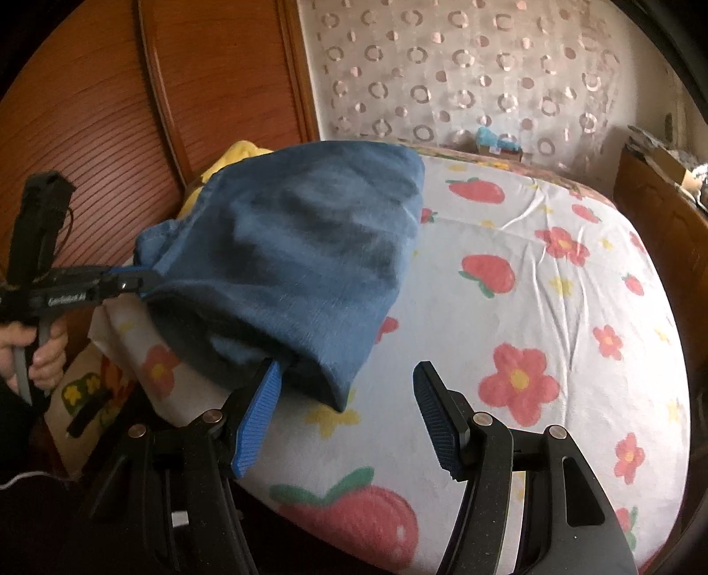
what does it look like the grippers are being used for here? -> folding some fabric
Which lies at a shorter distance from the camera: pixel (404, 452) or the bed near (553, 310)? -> Pixel (404, 452) is nearer.
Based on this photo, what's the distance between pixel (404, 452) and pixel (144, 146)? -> Just about 963 mm.
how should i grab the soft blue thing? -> pinch it firmly by an edge and move slowly so it doesn't bunch up.
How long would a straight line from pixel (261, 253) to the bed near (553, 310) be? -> Roughly 224 mm.
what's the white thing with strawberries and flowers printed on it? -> a bed sheet
